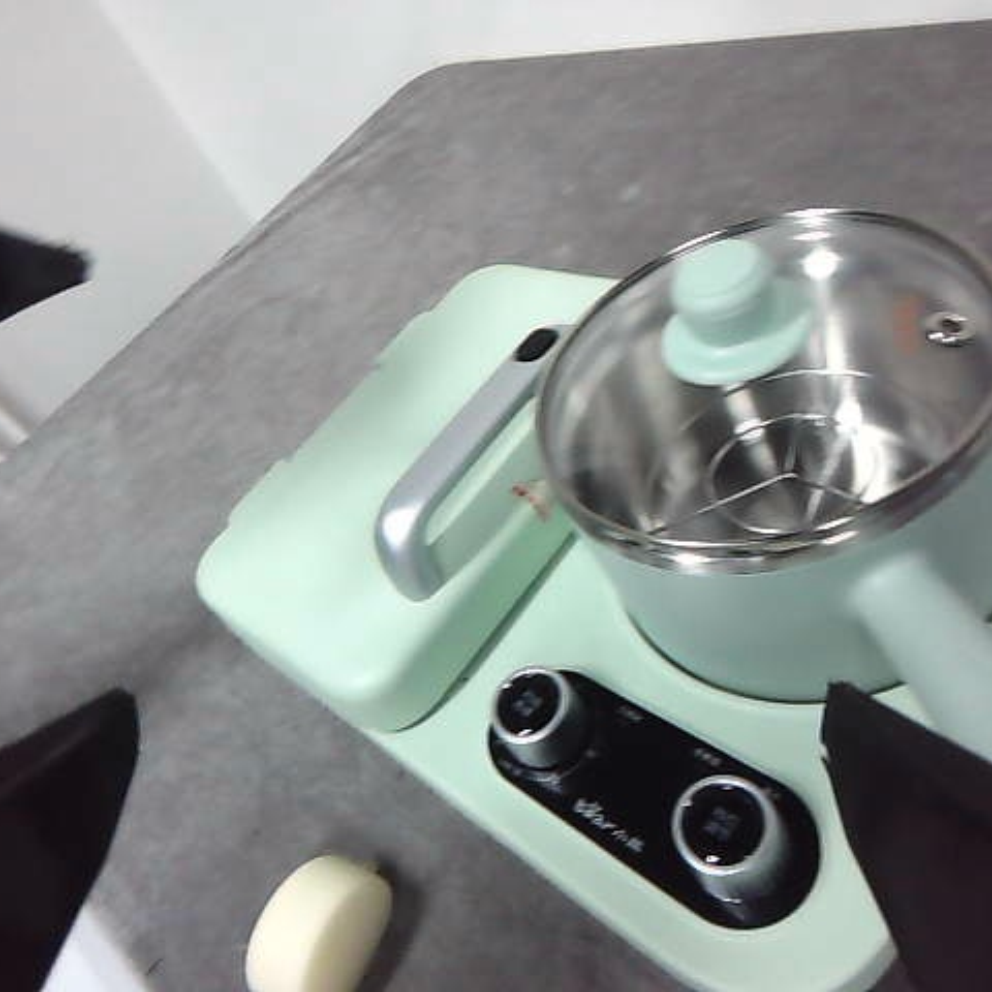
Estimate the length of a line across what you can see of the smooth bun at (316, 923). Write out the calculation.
Physical size: about 5.5 cm
Edge pixels: (257, 923), (389, 923)
Size in the image = 389 - 257 = 132 px
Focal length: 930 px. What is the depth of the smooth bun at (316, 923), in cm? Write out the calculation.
Depth = focal length * physical size / size in the image = 930 * 5.5 / 132 = 38.8 cm
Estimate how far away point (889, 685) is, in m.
0.314
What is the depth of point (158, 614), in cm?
60.7
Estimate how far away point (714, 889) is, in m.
0.290
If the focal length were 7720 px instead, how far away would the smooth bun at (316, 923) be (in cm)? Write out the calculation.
Depth = focal length * physical size / size in the image = 7720 * 5.5 / 132 = 321.7 cm
